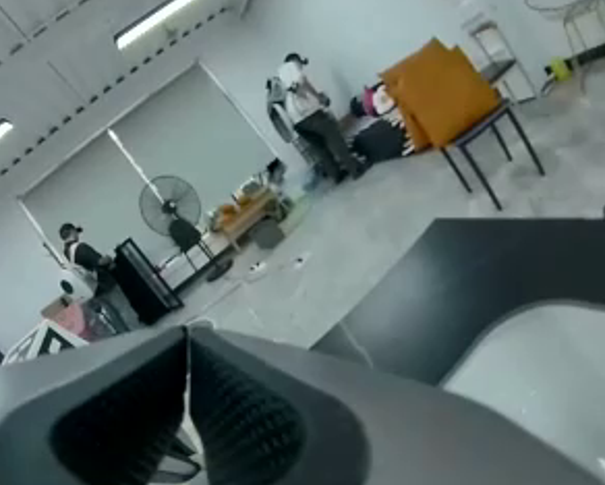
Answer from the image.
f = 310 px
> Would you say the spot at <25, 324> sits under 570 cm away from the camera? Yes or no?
yes
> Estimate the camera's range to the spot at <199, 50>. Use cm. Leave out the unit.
384.8
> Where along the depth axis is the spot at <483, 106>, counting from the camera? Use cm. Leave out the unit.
147.6
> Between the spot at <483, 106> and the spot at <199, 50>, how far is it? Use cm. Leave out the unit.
397.6
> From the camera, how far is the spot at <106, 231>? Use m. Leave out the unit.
3.794
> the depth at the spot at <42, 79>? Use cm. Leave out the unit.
207.1
